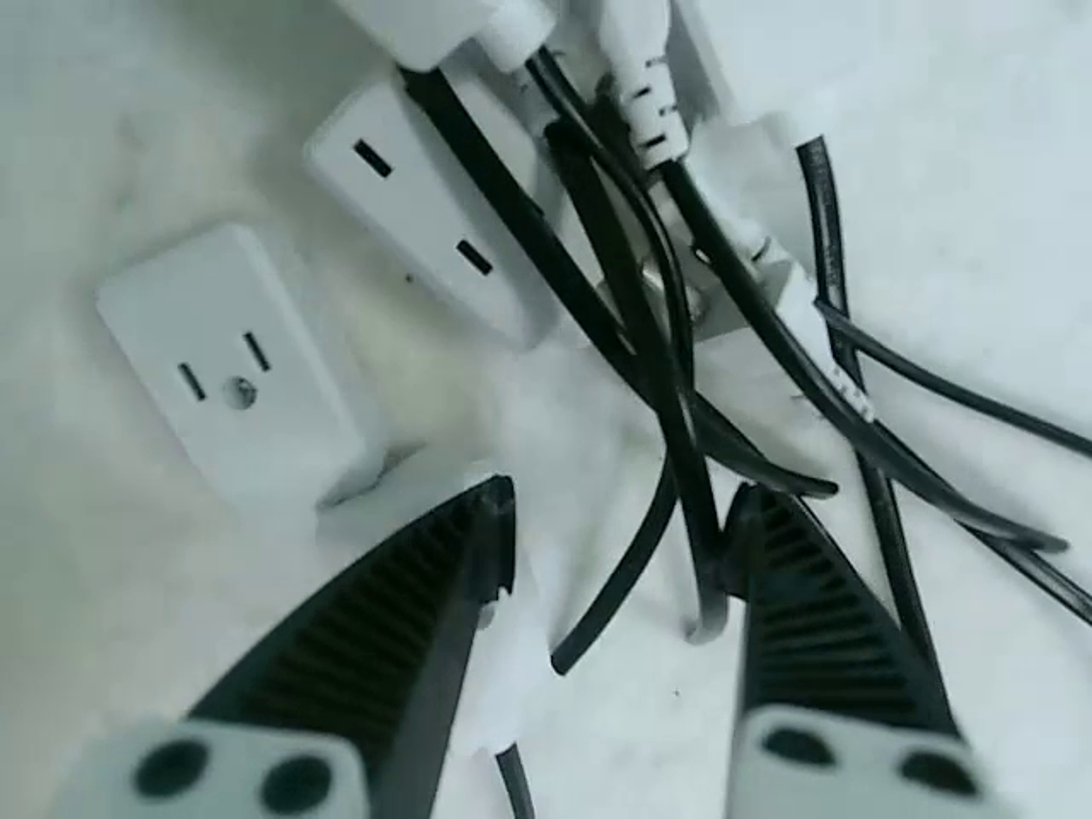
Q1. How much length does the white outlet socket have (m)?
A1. 0.050

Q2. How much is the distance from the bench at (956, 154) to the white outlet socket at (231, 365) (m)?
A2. 0.136

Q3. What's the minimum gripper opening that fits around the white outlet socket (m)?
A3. 0.032

